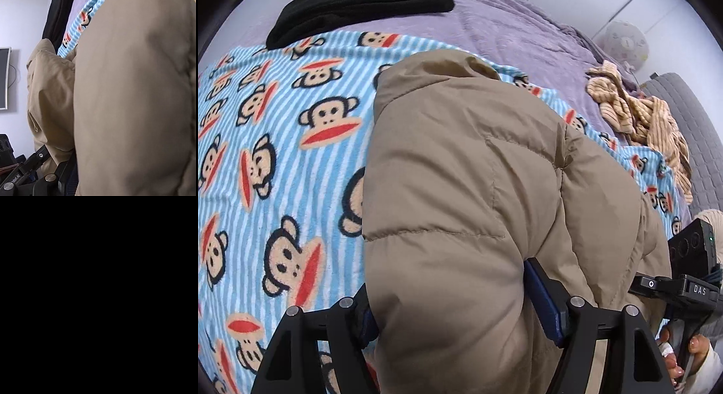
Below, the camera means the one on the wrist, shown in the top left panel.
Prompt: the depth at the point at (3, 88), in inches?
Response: 54.9 in.

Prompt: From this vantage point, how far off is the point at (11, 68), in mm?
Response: 1508 mm.

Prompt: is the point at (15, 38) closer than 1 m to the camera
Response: No.

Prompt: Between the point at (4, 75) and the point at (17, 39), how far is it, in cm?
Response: 50.3 cm.

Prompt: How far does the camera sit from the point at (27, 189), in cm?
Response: 7.1 cm.

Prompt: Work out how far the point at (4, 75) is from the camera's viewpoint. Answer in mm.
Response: 1416 mm.

